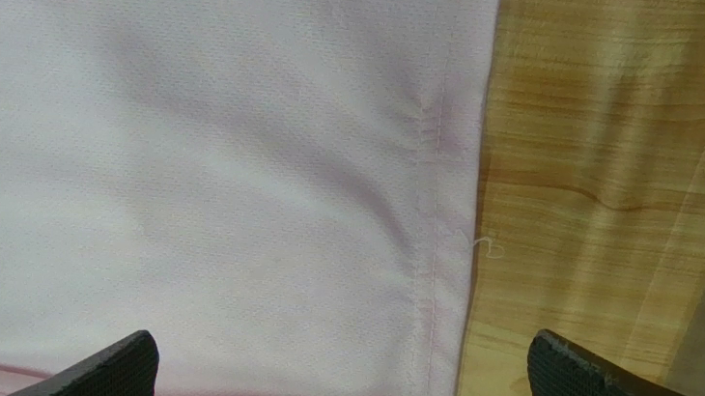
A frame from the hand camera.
In the gripper's forward direction, the gap from the tips to the pink fabric at (x=109, y=127) measures 9.3 cm.
The TCP must translate sideways to align with the pink fabric at (x=109, y=127), by 8.3 cm to the left.
